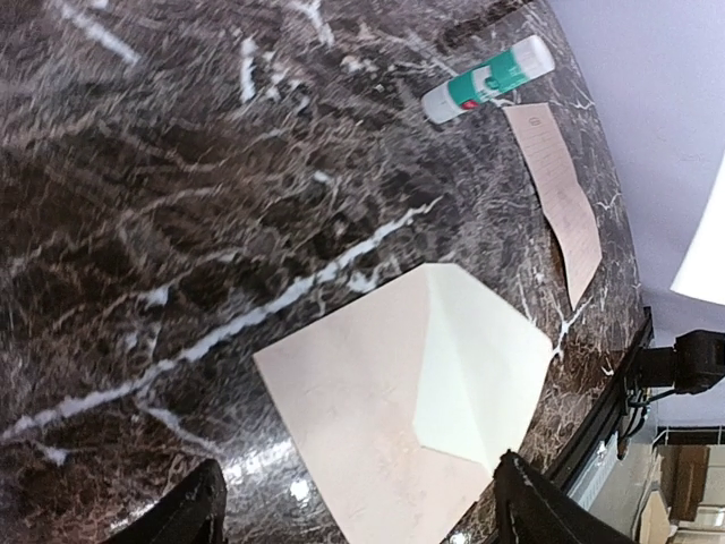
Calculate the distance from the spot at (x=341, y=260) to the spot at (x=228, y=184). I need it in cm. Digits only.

6.3

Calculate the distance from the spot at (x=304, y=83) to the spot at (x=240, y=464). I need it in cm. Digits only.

18.1

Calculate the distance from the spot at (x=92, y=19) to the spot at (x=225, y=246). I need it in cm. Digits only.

12.4

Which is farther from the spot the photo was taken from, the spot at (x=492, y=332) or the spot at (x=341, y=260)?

spot at (x=492, y=332)

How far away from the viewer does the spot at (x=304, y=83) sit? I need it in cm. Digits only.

18.4

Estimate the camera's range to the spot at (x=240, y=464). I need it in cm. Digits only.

13.8

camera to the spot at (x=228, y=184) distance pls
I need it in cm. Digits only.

15.3

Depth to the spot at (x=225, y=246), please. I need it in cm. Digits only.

15.0

